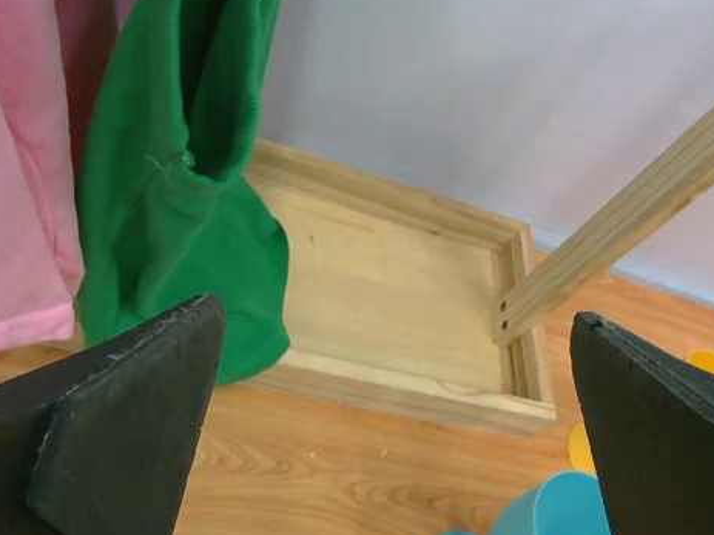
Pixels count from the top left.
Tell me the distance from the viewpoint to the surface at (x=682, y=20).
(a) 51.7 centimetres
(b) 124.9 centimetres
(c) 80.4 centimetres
(a) 51.7 centimetres
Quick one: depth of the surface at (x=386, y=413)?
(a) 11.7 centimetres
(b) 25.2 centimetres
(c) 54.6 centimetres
(c) 54.6 centimetres
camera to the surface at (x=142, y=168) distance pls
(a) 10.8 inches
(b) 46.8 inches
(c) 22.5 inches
(a) 10.8 inches
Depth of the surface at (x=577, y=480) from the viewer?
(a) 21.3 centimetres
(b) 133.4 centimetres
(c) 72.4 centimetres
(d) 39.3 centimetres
(d) 39.3 centimetres
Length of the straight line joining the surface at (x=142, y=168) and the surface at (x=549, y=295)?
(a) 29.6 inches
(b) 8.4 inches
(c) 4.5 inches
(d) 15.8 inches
(d) 15.8 inches
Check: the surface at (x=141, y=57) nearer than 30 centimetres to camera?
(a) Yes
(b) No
(a) Yes
